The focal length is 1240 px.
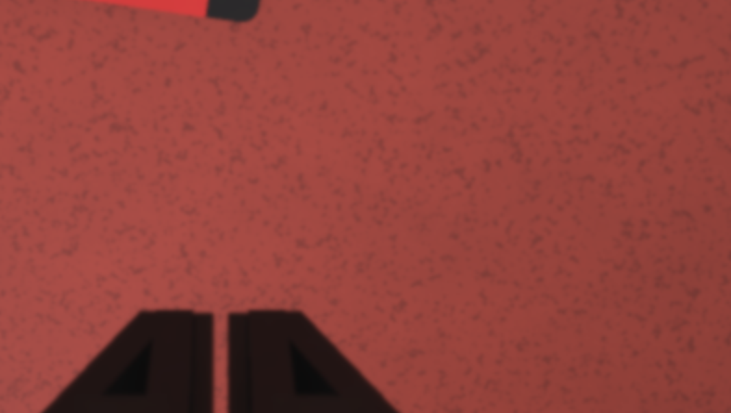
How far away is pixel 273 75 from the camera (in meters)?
0.231

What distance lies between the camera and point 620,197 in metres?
0.247

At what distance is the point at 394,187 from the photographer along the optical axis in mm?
243

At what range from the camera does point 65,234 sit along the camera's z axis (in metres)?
0.244

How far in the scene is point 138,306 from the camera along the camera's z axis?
0.252m
